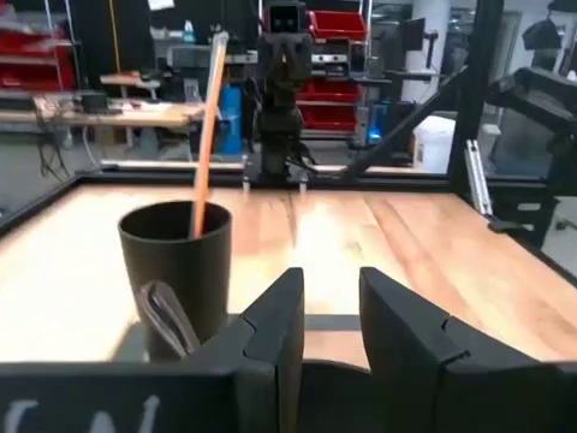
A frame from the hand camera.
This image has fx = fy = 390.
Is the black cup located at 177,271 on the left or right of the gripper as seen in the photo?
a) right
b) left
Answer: b
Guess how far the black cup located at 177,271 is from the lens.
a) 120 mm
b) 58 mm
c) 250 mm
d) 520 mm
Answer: c
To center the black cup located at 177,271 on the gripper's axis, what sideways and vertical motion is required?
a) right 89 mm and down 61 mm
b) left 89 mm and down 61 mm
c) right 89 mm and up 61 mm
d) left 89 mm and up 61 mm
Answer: b
